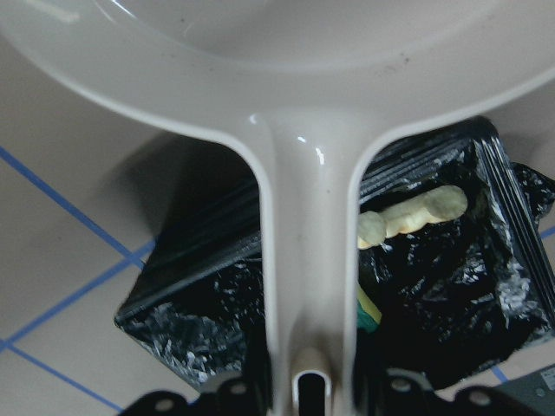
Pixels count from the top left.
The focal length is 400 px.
> camera to the point at (518, 213) longer than camera to the point at (183, 114)?
Yep.
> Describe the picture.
A gripper is at the end of a smooth whitish handle that widens into a broad pan, above an open black plastic bag with a pale bone-shaped object in it, on a pale surface with blue lines.
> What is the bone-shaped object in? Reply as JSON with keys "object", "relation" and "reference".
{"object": "bone-shaped object", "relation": "in", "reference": "black plastic bag"}
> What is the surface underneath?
Pale surface with blue lines
